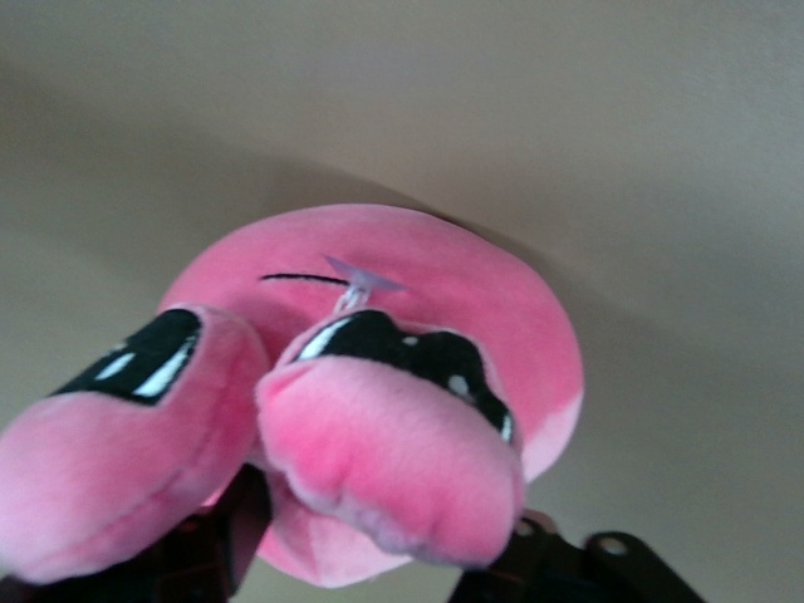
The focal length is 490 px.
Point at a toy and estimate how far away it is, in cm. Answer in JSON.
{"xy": [397, 388], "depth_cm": 11.7}
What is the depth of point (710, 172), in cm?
21.4
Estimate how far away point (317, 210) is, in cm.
24.1
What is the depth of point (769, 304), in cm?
23.8
